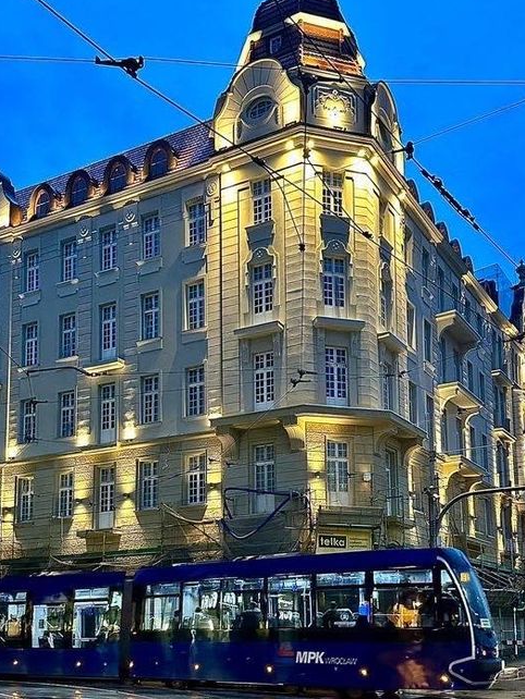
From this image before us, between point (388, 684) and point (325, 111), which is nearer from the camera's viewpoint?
point (388, 684)

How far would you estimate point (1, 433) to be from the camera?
44411 millimetres

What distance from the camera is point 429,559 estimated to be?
2367 cm

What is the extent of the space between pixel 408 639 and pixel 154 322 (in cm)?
1997

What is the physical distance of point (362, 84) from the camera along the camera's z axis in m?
38.6

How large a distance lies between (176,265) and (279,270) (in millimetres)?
5115

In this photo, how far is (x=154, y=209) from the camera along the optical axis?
4168 cm

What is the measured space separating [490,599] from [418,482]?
5049 millimetres

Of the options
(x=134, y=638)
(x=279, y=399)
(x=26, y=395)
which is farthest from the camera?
(x=26, y=395)

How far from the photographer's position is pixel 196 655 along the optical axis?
27.9 m

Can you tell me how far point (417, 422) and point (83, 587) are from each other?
15346 millimetres

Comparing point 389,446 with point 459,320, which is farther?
point 459,320

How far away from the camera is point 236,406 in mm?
36619

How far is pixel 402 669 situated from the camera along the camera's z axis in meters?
23.5

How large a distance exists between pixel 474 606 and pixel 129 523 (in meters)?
18.6

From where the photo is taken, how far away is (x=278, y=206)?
122 ft

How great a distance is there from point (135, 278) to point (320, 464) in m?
11.5

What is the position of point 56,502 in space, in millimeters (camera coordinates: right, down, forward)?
(-8069, 5979, 41975)

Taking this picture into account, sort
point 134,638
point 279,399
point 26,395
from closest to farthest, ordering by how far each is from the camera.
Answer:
point 134,638 < point 279,399 < point 26,395

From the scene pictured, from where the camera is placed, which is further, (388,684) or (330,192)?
(330,192)

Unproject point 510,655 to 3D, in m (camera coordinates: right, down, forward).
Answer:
(9.39, 11.62, 40.69)

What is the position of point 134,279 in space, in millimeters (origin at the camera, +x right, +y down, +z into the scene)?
(-4973, -2733, 41520)

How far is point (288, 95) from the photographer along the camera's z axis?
37.3 metres
